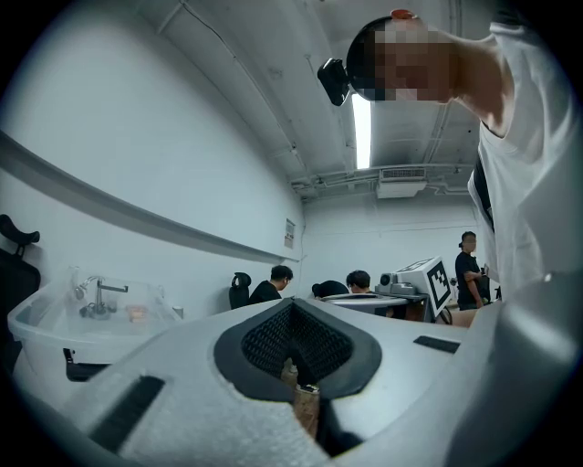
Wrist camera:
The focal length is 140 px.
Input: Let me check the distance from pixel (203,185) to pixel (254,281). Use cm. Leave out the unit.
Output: 140.7
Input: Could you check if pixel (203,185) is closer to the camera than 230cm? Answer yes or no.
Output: Yes.
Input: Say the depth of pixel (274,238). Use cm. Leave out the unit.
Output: 219.2
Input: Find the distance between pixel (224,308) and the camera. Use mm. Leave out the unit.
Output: 1394
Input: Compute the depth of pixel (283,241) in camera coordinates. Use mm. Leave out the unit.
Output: 2451
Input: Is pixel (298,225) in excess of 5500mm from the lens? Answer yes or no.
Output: No.
